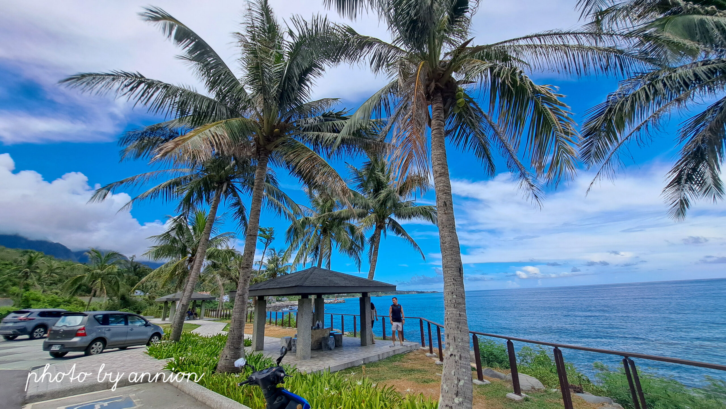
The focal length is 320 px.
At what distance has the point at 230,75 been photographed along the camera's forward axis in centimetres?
870

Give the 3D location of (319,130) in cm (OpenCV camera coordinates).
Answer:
(-140, -236, 1030)

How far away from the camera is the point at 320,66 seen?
335 inches

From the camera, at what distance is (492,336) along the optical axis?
23.5 ft

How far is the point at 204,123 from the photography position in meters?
9.55

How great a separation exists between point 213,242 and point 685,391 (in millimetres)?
23470

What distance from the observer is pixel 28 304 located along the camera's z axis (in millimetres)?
24328

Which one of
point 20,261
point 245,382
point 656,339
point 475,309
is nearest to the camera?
point 245,382

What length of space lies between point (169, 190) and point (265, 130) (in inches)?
300

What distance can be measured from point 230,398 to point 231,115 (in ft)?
23.9

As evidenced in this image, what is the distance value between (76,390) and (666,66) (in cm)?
1364

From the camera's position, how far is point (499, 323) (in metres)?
40.3

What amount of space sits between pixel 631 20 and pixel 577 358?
723 inches

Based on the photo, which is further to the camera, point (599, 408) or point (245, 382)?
point (599, 408)

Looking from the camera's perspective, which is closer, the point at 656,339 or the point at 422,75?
the point at 422,75

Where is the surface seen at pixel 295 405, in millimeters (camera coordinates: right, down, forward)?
(-769, 2278, 3658)

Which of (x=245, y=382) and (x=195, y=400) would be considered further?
(x=195, y=400)

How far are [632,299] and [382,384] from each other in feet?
323

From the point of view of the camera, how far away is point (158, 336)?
42.4 ft

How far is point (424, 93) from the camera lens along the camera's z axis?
19.0 feet

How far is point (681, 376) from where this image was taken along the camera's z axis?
13.4 m

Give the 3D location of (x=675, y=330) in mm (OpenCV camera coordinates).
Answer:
(27885, 11263, 28750)

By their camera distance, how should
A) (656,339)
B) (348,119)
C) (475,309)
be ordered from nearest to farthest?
(348,119), (656,339), (475,309)
